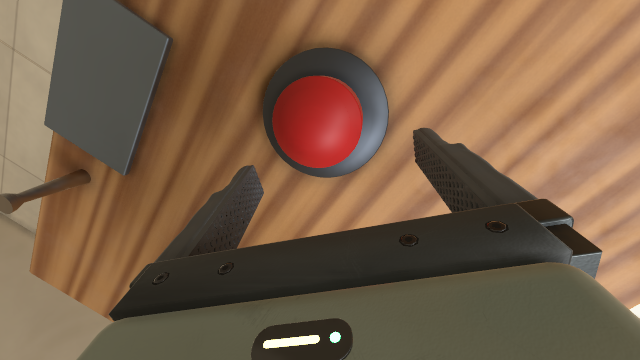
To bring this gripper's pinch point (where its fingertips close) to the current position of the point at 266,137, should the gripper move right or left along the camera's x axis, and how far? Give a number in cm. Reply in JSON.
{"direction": "left", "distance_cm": 6.1}

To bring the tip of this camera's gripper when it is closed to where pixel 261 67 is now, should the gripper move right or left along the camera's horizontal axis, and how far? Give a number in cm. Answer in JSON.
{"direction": "left", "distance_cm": 6.1}

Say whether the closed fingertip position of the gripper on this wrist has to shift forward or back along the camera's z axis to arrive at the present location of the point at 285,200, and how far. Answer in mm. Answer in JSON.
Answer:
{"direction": "forward", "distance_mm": 90}

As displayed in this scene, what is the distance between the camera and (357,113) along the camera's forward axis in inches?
7.28

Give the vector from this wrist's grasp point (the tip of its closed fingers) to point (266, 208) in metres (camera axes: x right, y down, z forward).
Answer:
(-0.067, 0.042, 0.098)

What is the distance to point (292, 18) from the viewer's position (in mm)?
214

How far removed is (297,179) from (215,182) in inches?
3.60

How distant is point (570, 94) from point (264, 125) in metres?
0.244

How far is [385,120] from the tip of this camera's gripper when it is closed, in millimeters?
67

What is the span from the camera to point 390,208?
0.259m

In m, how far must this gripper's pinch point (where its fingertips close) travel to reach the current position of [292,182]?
0.091

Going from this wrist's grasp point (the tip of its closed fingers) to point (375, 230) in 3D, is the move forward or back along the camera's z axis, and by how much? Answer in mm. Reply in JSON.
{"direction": "back", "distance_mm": 112}

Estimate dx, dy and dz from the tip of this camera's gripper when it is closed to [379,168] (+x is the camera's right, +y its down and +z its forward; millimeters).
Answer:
(46, 1, 61)

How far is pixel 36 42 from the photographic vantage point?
3.700ft

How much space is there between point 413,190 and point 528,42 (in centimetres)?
14.0

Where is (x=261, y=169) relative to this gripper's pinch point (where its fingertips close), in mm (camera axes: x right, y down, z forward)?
(-69, 1, 82)

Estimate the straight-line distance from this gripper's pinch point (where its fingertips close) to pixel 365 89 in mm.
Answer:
69

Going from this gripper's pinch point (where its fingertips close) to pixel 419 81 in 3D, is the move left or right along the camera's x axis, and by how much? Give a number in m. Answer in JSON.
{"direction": "right", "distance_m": 0.072}

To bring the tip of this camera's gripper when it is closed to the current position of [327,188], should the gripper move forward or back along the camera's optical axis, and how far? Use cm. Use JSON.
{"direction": "forward", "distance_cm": 7.7}

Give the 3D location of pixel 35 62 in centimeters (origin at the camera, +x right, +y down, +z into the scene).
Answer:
(-125.8, -52.0, 116.3)
